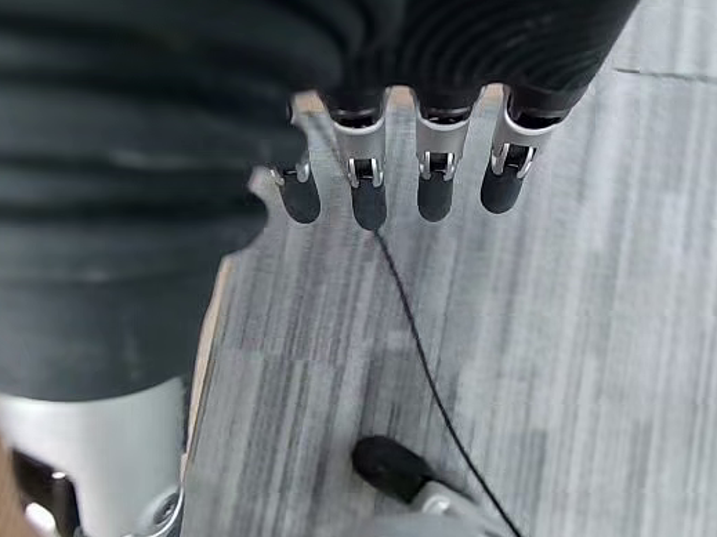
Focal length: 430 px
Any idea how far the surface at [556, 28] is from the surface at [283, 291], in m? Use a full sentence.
A string stretched from the surface at [556, 28] to the surface at [283, 291] would measure 0.619 meters.
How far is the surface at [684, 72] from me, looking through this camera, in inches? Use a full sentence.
From the lens, the surface at [684, 72] is about 26.5 inches away.
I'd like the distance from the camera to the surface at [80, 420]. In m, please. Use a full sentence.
The distance between the lens and the surface at [80, 420] is 0.064 meters.
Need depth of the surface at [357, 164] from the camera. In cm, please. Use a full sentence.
The surface at [357, 164] sits 16.4 centimeters from the camera.
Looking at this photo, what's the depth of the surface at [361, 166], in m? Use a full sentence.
The depth of the surface at [361, 166] is 0.165 meters.
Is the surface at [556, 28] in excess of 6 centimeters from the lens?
yes
